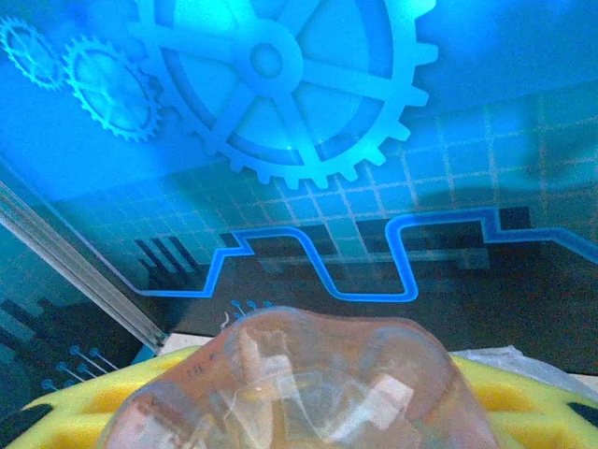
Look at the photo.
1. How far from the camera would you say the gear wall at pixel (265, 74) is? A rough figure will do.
about 340 mm
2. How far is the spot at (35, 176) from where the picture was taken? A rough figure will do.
about 603 mm
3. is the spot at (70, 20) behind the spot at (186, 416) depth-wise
yes
